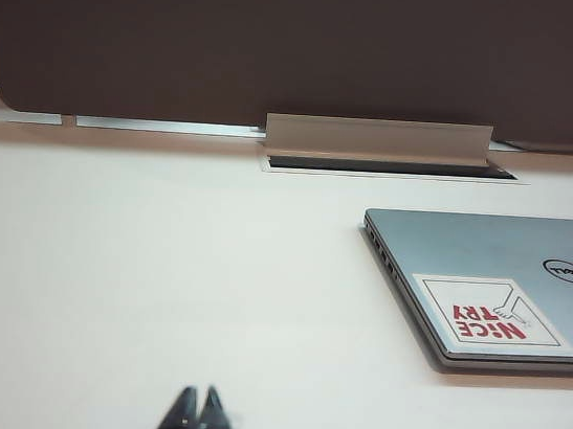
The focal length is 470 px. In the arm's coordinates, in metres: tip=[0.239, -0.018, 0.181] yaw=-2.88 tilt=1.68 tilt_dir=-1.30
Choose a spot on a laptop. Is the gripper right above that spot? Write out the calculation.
Laptop: pixel (483, 280)
Spot straight below the gripper: below the image
Gap right in the image ~ 0.221 m
Gap up in the image ~ 0.292 m
Image right, in the arm's axes = (cos(yaw), sin(yaw)) = (cos(-2.88), sin(-2.88)) = (-0.966, -0.259)
Image up, in the arm's axes = (-sin(yaw), cos(yaw)) = (0.259, -0.966)
Move = gap right * image right + gap up * image up = 0.221 * (-0.966, -0.259) + 0.292 * (0.259, -0.966) = (-0.138, -0.339) m
Goal = tip + move = (0.239, -0.018) + (-0.138, -0.339) = (0.101, -0.357) m
Length of the move = sqrt((-0.138)**2 + (-0.339)**2) = 0.366 m
Lined up (within 0.02 m)? 0.366 >= 0.02, so no
